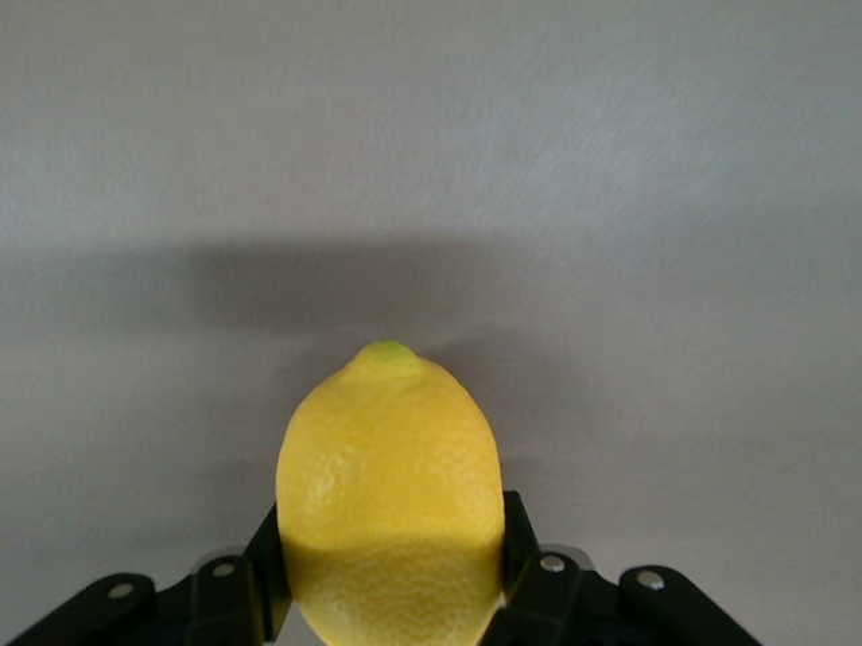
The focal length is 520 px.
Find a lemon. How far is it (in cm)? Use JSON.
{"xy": [391, 487], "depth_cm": 12.5}
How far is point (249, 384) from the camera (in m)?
0.17
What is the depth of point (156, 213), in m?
0.16
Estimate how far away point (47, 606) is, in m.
0.19
